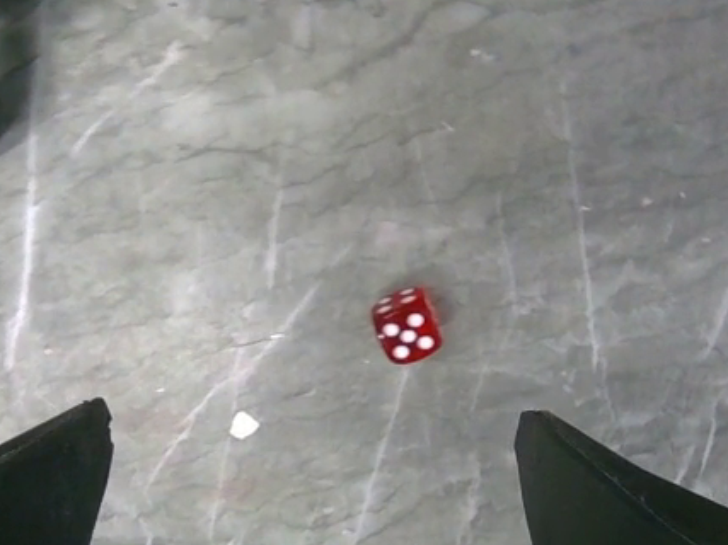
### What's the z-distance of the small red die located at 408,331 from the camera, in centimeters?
21.7

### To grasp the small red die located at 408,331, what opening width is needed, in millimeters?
18

